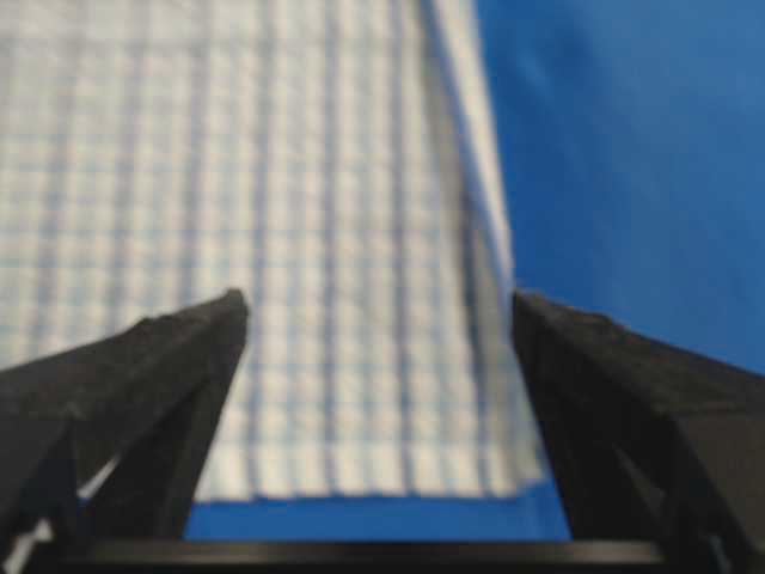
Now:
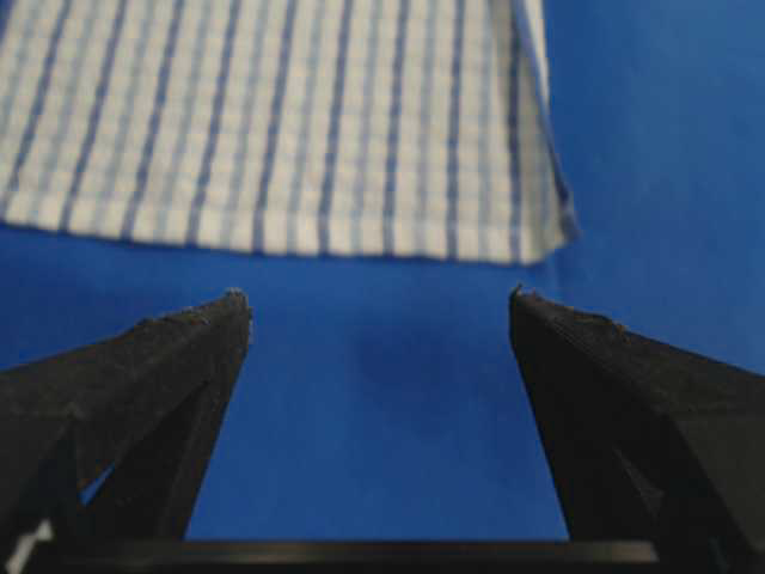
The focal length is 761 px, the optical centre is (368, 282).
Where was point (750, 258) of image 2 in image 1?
out of view
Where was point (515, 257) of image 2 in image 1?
[486, 489]
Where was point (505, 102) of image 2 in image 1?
[461, 275]
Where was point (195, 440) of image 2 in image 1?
on the gripper
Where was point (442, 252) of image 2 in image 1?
[400, 487]
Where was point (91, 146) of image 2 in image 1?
out of view
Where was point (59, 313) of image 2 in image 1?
out of view
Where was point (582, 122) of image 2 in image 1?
[556, 293]
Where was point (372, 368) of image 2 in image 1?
out of view
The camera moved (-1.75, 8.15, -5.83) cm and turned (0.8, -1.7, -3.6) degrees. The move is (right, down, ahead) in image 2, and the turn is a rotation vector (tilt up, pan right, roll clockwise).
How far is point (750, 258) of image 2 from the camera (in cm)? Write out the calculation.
Match in image 1: out of view, so can't triangulate
Depth by eye: about 30.3 cm
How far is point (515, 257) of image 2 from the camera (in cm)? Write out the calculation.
Match in image 1: (486, 489)
Lens distortion: small
Corrected for the turn = (486, 489) rotated by (-0.8, 1.7, 3.6) degrees = (496, 509)
Shift in y = 509 - 257 = 252 px
Pixels from centre = 509 - 282 = 227 px
Depth = (focal length * move down - pixels from centre * move ahead) / shift = (761 * 8.15 - 227 * (-5.83)) / 252 = (6202.15 - (-1323.41)) / 252 = 7525.56 / 252 = 29.9 cm
